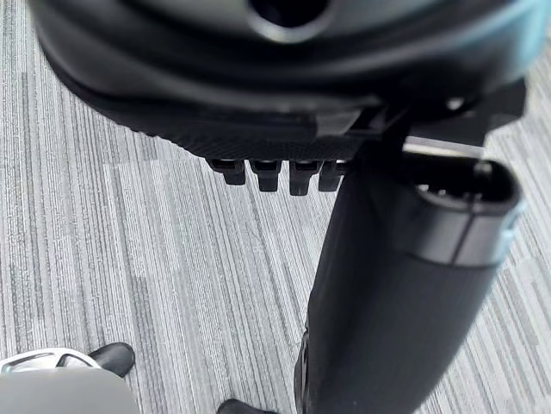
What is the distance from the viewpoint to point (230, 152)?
0.07 metres

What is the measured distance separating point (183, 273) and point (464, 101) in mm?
569

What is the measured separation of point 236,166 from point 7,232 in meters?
0.62

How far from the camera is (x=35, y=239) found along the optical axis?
1.568 feet

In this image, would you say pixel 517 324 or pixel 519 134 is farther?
pixel 519 134

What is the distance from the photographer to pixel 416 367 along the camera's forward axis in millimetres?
49

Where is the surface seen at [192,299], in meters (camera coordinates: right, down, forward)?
(-0.196, 0.165, 0.530)

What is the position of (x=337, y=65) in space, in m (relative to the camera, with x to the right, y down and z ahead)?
(0.007, -0.022, 0.037)

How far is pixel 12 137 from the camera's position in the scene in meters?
0.50

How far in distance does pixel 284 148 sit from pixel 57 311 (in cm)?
61.0

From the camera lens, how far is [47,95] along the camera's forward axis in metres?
0.54

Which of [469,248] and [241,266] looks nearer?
[469,248]

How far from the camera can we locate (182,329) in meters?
0.51

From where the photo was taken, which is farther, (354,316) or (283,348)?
(283,348)

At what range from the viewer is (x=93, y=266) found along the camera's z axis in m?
0.50

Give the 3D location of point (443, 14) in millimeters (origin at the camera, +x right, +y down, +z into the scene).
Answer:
(20, -26, 32)

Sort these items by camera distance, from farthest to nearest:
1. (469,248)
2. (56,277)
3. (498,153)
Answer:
(498,153) > (56,277) > (469,248)

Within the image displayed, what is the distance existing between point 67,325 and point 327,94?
623 mm

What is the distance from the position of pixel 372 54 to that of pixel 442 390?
2.786ft

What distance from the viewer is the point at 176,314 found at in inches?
20.32

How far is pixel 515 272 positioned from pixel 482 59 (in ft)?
3.67

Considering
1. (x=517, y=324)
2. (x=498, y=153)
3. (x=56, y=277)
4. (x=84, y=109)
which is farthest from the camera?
(x=498, y=153)

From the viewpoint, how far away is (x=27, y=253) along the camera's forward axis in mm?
470
